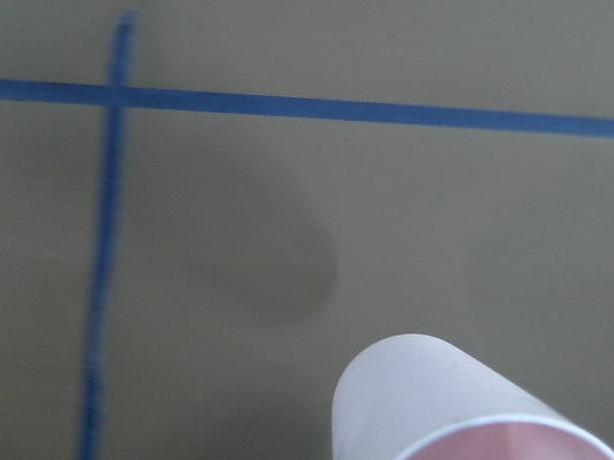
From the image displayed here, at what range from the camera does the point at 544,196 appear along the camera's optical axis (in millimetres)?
293

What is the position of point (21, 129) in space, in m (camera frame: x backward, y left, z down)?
(-0.269, 0.142, -0.050)

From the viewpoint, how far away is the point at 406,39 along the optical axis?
27.9 cm

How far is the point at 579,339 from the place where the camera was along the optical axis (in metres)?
0.302

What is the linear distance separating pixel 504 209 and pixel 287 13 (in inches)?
6.02

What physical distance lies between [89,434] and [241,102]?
0.189m

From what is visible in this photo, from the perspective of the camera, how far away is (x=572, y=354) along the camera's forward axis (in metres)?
0.302

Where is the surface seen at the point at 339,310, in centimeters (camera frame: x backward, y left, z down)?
(-29.0, -1.7, 4.2)

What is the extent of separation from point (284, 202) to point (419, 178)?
7.2 cm

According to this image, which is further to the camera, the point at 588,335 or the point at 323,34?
the point at 588,335

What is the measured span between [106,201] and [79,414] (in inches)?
4.39

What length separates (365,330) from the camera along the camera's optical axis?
292mm

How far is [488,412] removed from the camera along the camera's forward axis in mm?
168

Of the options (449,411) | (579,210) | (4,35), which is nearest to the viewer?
(449,411)

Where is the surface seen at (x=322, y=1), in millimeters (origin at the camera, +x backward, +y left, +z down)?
(-274, -8, -116)

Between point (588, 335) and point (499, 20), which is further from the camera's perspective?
point (588, 335)

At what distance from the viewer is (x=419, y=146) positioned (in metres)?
0.285

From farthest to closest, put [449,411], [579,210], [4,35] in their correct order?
[579,210] > [4,35] > [449,411]

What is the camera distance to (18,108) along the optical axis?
0.879ft

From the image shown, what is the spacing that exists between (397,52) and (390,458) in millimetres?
203

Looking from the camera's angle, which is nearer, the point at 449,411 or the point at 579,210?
the point at 449,411

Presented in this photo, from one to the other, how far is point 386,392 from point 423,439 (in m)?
0.033

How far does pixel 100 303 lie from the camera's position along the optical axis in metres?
0.279
